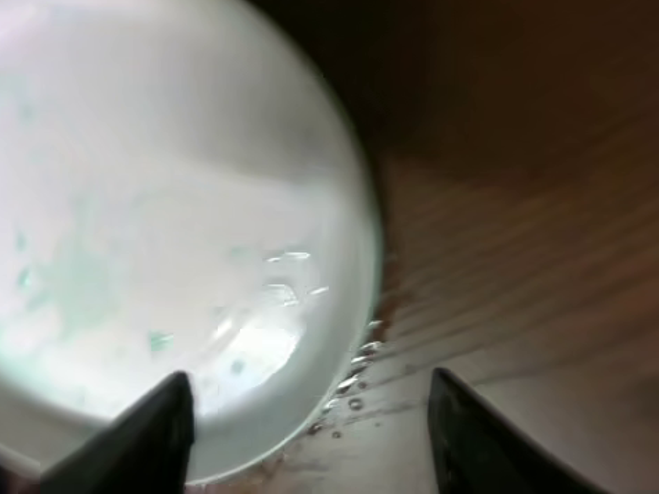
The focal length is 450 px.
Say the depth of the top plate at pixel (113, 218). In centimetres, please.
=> 16.2 centimetres
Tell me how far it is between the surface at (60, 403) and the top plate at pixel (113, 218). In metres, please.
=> 0.085 metres
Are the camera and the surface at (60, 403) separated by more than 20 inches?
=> Nope
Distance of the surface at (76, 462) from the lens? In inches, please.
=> 2.4 inches
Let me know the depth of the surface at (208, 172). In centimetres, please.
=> 15.4 centimetres
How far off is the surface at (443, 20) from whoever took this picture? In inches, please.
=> 5.6 inches
